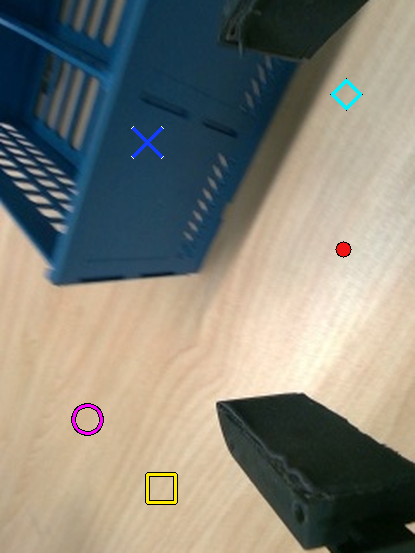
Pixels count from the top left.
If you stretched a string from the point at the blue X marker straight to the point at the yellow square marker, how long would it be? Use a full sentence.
The point at the yellow square marker lies at a distance from the point at the blue X marker of about 232 mm.

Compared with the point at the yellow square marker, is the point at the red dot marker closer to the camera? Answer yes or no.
Yes

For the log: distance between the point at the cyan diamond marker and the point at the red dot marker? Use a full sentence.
The point at the cyan diamond marker and the point at the red dot marker are 72 mm apart.

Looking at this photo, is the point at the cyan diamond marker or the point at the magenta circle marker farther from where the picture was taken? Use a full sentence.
Of the point at the cyan diamond marker and the point at the magenta circle marker, the one sitting further away is the point at the magenta circle marker.

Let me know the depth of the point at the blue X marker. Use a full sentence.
The z-distance from the camera to the point at the blue X marker is 150 mm.

